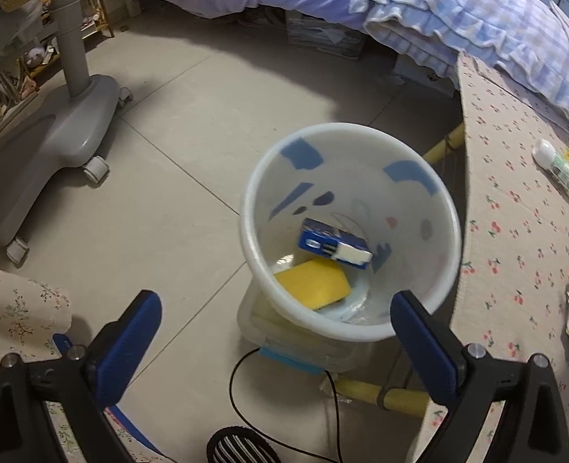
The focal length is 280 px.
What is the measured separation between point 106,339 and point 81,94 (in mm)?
793

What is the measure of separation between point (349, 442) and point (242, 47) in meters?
1.14

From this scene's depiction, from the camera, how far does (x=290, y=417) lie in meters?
0.39

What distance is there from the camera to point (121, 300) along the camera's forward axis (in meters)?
0.45

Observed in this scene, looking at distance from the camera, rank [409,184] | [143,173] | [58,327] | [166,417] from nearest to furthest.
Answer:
[409,184] < [58,327] < [166,417] < [143,173]

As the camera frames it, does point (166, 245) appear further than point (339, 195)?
Yes

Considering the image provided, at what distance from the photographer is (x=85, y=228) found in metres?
0.51

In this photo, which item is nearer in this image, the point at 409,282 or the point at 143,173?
the point at 409,282

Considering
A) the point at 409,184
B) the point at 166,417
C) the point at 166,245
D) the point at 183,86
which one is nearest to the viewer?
the point at 409,184

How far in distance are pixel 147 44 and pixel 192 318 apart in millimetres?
1101

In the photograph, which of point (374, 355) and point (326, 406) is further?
point (374, 355)

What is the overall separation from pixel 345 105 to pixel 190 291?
0.61 metres

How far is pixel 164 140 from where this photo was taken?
0.61m

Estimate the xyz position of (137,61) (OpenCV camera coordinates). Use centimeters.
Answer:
(-56.0, -64.2, 78.8)

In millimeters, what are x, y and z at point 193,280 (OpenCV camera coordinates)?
(-166, 92, 480)

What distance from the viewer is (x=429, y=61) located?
450mm

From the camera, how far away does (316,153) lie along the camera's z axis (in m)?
0.26

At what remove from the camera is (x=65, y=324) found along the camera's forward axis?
0.32 metres

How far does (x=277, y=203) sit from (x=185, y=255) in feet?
0.93

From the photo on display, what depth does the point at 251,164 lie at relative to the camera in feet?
1.93

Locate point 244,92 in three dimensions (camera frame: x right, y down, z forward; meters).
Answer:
(-0.110, -0.387, 0.694)

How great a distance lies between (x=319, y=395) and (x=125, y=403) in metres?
0.36

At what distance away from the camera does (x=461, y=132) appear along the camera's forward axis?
0.41 meters
